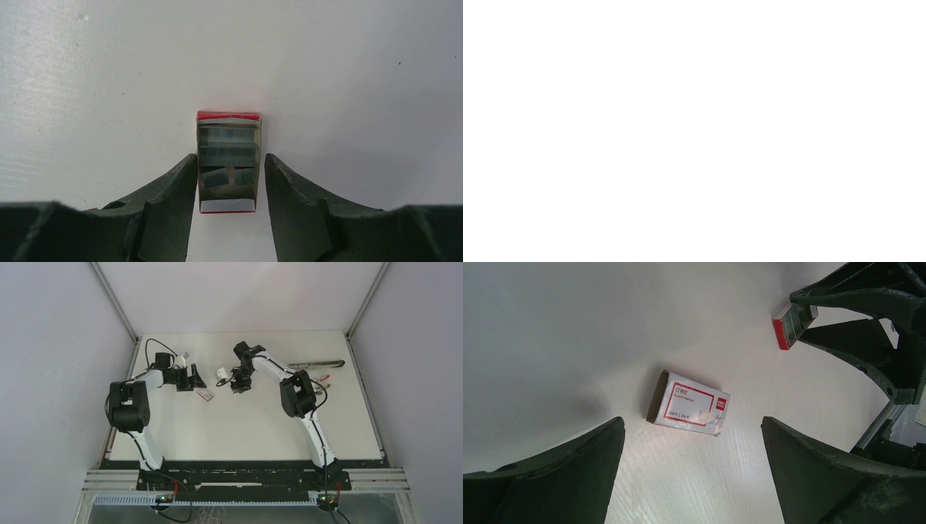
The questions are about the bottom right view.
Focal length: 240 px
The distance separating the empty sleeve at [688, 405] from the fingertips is 33 millimeters.
